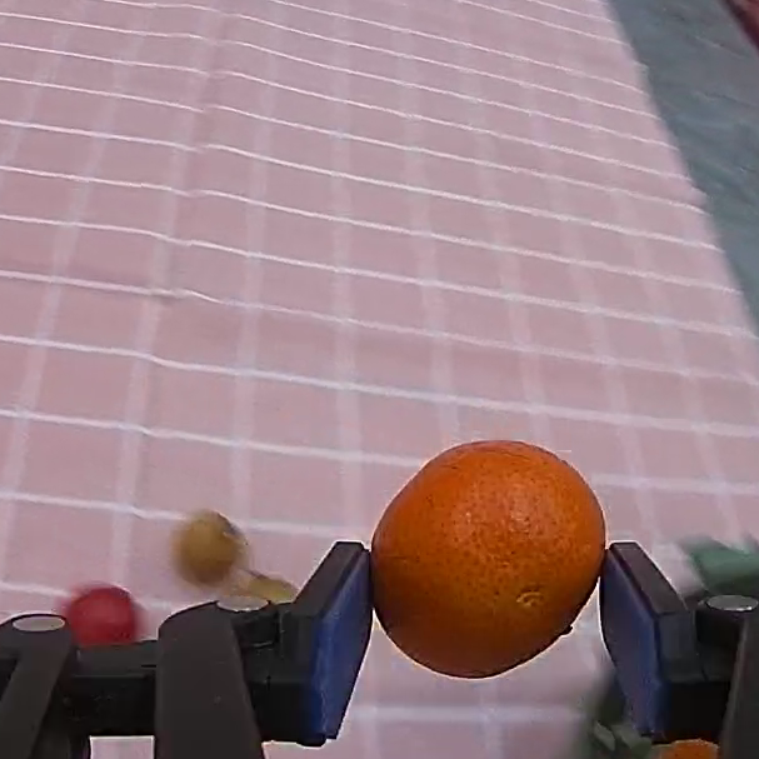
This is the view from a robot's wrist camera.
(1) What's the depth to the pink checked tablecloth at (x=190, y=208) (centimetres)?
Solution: approx. 46.3cm
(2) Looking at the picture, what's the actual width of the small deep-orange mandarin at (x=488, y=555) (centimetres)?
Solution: approx. 4.1cm
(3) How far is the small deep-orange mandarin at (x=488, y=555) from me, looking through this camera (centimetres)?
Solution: approx. 13.8cm
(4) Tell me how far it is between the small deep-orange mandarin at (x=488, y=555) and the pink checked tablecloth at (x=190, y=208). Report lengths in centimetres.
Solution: approx. 37.5cm
